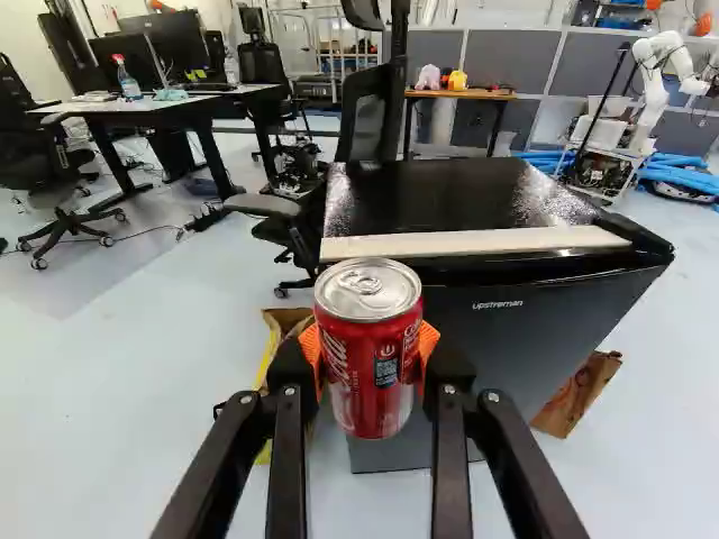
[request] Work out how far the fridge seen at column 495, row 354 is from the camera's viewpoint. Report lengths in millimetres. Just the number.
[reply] 460
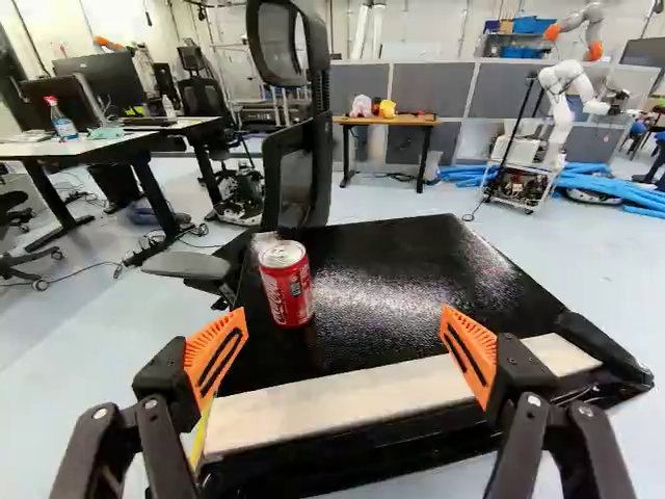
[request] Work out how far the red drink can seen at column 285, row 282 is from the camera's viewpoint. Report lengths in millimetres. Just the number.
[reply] 283
